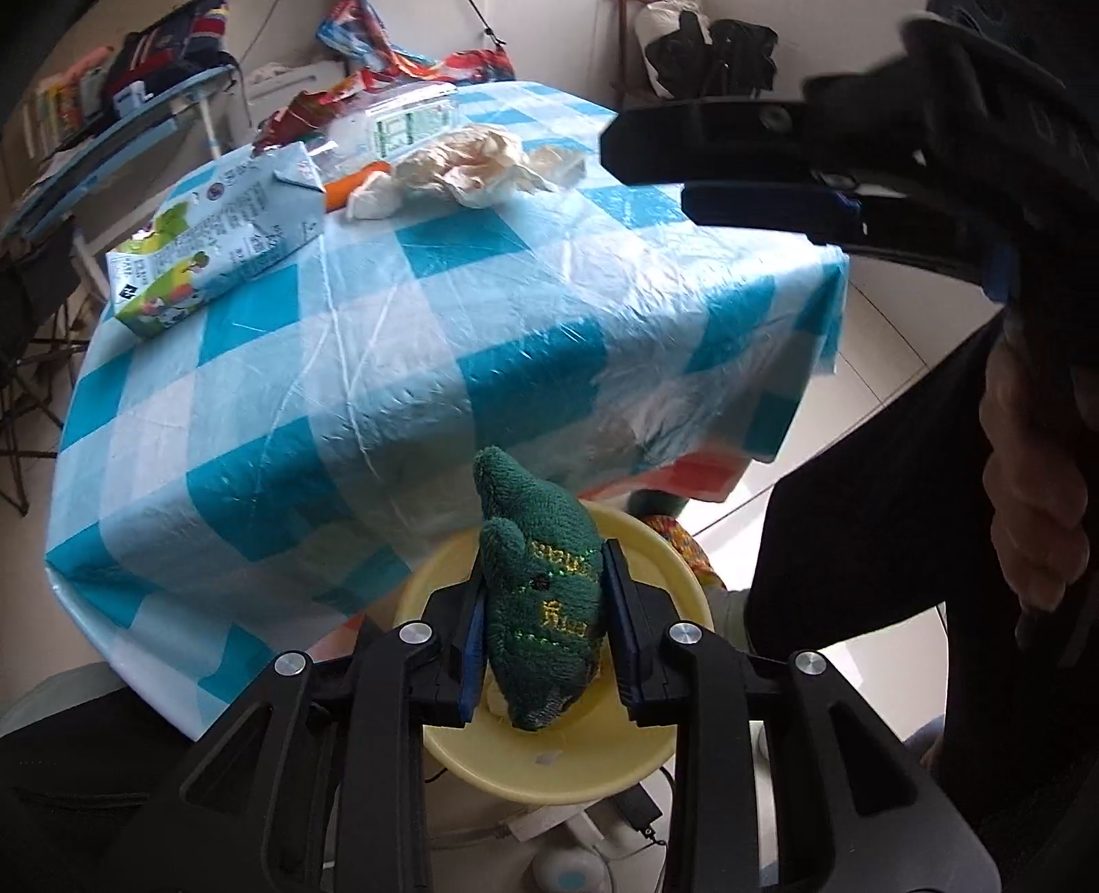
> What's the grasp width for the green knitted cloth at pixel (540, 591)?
Roughly 2.6cm.
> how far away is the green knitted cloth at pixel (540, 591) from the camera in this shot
Roughly 9.0cm.
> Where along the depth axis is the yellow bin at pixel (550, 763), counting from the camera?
Roughly 26.4cm.
